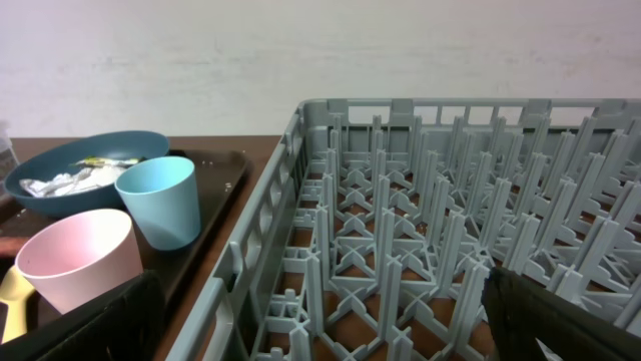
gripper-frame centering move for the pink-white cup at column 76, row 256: Left by 8.1 inches, then down by 4.0 inches.
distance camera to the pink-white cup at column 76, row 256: 10.8 inches.
